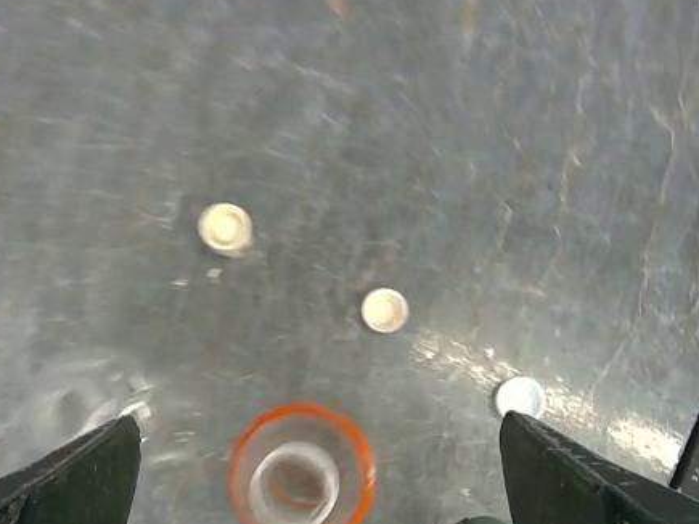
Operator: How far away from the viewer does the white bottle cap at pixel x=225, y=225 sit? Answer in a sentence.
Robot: I'd estimate 43.2 centimeters.
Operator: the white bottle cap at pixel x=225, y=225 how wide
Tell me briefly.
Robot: About 3.6 centimeters, judging by the image.
